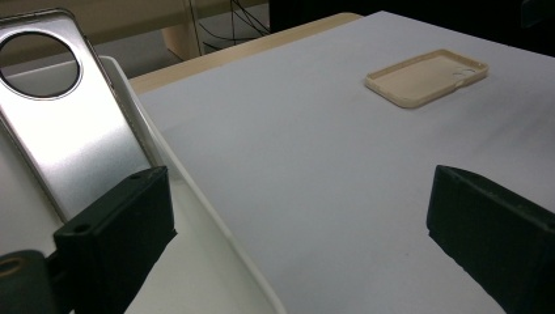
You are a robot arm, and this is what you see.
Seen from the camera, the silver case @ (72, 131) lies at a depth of 23 cm.
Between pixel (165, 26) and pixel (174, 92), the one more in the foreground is pixel (174, 92).
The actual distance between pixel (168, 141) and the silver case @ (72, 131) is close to 9 cm.
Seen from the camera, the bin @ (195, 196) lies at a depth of 14 cm.
